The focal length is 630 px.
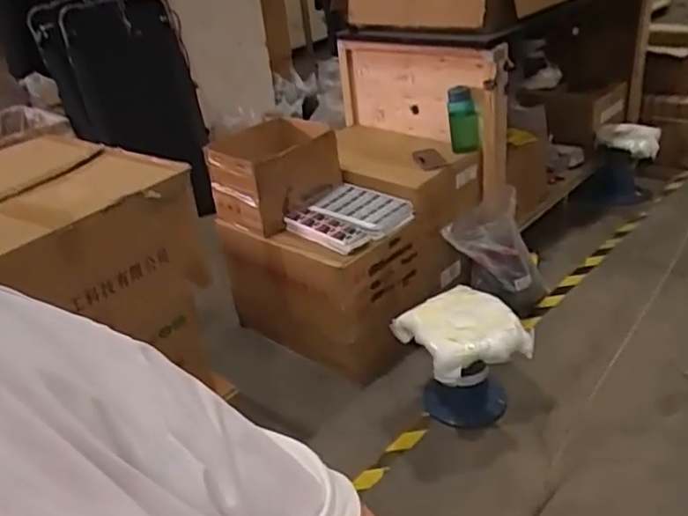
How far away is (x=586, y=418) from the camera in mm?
1784

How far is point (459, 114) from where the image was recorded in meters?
2.07

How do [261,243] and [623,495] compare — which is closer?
[623,495]

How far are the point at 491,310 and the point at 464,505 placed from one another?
0.51 meters

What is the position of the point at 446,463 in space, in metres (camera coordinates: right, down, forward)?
(0.270, 0.544, 1.671)

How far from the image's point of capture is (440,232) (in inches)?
81.46

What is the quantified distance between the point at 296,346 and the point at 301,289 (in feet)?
0.94

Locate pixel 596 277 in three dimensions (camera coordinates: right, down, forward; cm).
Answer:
(98.6, 7.7, 246.5)

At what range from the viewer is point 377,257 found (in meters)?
1.81

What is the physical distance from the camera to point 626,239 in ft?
8.26

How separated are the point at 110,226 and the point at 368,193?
0.93 meters

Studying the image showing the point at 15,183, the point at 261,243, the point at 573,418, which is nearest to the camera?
the point at 15,183

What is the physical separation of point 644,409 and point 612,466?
21.9 centimetres

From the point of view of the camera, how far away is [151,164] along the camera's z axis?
1355mm

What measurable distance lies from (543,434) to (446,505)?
374 millimetres

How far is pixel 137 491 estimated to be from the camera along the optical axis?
21.0cm

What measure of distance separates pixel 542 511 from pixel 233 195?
1237 millimetres

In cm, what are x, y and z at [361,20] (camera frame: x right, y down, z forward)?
(6.1, -82.5, 219.6)

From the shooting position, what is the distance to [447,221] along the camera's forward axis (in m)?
2.07

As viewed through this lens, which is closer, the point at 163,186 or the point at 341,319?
the point at 163,186

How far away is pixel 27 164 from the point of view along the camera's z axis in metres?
1.54

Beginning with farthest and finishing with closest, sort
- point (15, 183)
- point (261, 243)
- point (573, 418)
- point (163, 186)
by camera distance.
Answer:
point (261, 243) > point (573, 418) > point (15, 183) > point (163, 186)

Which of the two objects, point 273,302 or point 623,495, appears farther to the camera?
point 273,302
